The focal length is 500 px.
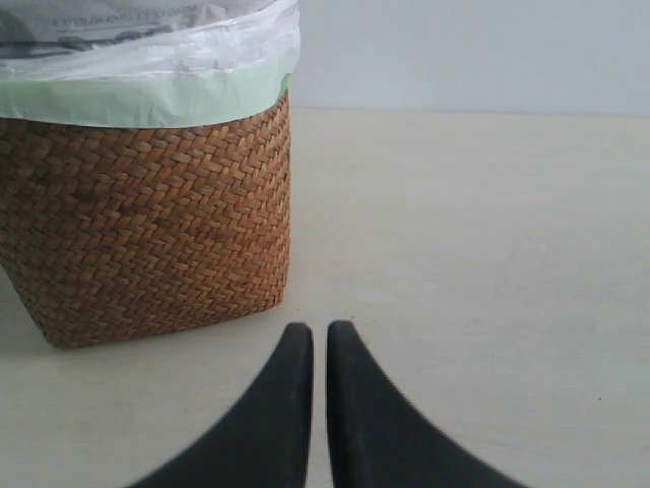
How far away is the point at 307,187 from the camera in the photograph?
505 millimetres

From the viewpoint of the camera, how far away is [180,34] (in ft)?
0.76

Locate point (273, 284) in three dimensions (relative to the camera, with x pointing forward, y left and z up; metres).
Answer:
(0.351, 0.035, -0.042)

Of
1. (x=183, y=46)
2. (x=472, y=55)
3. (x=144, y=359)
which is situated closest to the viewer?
(x=183, y=46)

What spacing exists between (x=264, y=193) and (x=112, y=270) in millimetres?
98

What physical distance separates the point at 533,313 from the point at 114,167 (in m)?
0.29

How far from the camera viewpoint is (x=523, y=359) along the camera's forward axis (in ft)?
1.08

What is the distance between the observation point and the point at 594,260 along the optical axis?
40.7 centimetres

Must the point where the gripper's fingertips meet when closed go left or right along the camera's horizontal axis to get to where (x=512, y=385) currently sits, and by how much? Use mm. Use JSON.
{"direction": "right", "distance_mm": 118}

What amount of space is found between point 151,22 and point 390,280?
0.794 feet

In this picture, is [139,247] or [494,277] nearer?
[139,247]

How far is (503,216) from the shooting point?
1.503 ft

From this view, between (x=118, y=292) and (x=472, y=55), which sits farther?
(x=472, y=55)

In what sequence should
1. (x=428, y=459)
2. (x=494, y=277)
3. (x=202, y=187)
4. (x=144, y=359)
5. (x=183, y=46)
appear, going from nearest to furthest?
(x=428, y=459)
(x=183, y=46)
(x=202, y=187)
(x=144, y=359)
(x=494, y=277)

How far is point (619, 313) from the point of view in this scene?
1.186 ft

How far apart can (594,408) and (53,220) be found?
1.060 feet

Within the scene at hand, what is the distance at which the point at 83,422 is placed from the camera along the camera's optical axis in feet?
0.94

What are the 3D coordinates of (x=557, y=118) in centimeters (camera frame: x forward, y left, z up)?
(63.6, -29.4, 13.3)

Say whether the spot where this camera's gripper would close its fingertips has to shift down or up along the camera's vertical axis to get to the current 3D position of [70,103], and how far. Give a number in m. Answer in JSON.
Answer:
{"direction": "up", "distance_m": 0.085}

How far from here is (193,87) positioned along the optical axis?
0.24m

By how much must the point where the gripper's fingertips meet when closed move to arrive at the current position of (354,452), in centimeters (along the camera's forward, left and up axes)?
(-5.3, -0.5, 0.1)

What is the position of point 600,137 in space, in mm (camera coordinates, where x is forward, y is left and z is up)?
(588, -323, 100)

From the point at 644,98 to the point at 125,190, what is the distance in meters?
0.63

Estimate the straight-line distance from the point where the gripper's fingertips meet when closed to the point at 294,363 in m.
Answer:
0.03

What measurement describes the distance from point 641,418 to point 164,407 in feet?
0.92

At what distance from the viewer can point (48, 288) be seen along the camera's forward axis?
0.29m

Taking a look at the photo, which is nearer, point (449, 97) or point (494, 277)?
point (494, 277)
